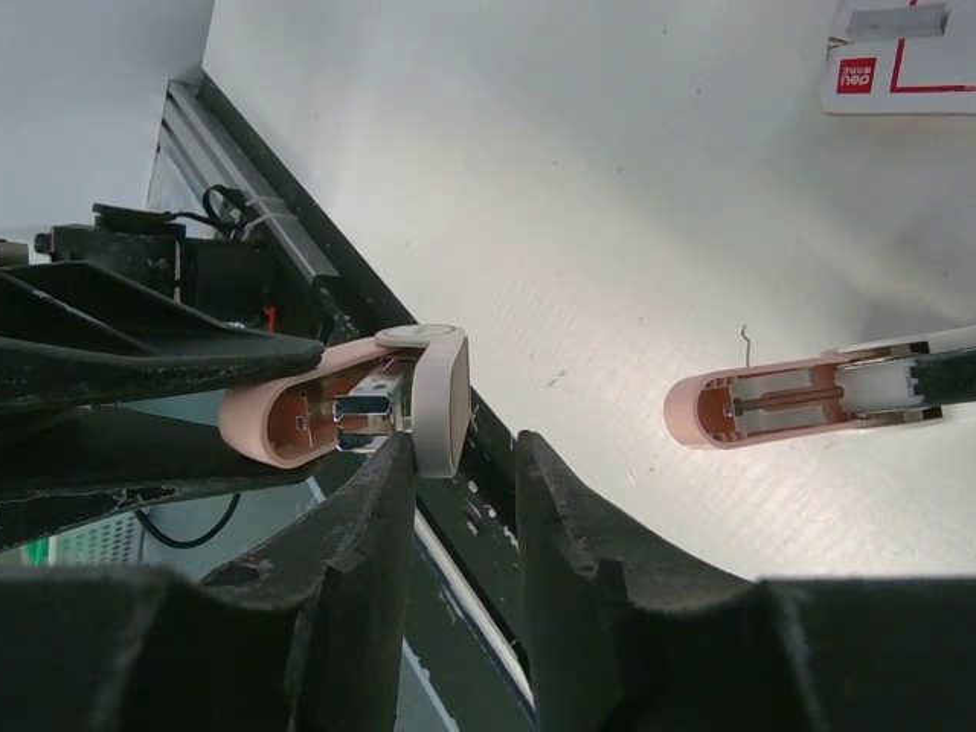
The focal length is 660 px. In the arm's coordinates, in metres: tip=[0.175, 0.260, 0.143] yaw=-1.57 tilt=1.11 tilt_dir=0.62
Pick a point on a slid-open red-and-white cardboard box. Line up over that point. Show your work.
Slid-open red-and-white cardboard box: at (953, 57)
Going straight down, the gripper lands at: (464, 441)
Gap right in the image: about 0.061 m
Gap up in the image: about 0.100 m
Image right, in the arm's axes = (cos(yaw), sin(yaw)) = (cos(-1.57), sin(-1.57)) = (0.001, -1.000)
Image up, in the arm's axes = (-sin(yaw), cos(yaw)) = (1.000, 0.001)
Move = gap right * image right + gap up * image up = 0.061 * (0.001, -1.000) + 0.100 * (1.000, 0.001) = (0.100, -0.061) m
New position = tip + move = (0.175, 0.260) + (0.100, -0.061) = (0.275, 0.199) m
Distance to move = sqrt(0.100^2 + (-0.061)^2) = 0.117 m
Lined up to begin with (within 0.02 m)? 0.117 >= 0.02, so no
